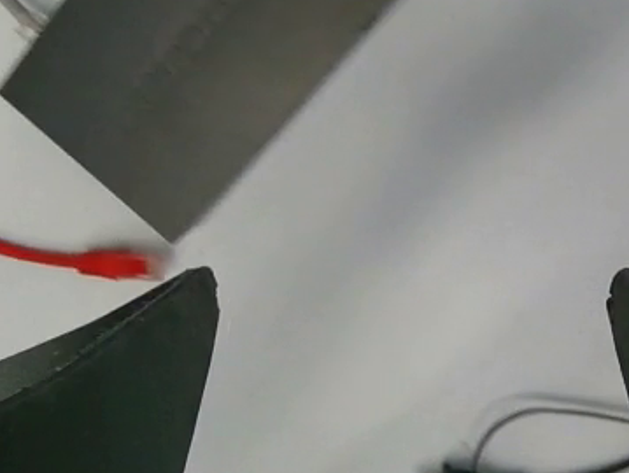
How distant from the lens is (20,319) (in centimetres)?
37.9

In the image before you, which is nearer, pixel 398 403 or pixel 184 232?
pixel 184 232

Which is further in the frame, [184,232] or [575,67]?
[184,232]

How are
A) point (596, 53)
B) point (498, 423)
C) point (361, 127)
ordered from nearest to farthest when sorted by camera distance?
point (596, 53) → point (361, 127) → point (498, 423)

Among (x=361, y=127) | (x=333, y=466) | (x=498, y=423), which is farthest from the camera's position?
(x=333, y=466)

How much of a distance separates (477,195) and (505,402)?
0.107 metres

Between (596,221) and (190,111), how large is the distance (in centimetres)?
18.6

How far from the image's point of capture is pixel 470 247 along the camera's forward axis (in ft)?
1.033

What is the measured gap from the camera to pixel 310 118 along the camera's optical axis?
1.025ft

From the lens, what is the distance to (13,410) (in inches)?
3.21

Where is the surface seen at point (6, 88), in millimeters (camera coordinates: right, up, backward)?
(-131, 64, -312)

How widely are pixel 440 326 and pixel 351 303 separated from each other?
45 mm

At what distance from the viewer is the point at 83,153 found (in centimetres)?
31.4

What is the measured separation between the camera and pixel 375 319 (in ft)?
1.103

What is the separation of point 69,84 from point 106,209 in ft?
0.219

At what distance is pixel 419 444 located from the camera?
352 millimetres

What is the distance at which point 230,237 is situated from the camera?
0.340 meters

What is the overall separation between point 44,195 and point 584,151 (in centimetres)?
25.7

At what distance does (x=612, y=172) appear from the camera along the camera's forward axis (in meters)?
0.290

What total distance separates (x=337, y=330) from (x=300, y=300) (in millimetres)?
23

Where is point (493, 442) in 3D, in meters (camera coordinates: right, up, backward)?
(0.091, -0.105, -0.343)

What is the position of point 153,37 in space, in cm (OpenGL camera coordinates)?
(-6.6, 8.3, -29.2)

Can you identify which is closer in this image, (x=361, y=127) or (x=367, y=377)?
(x=361, y=127)
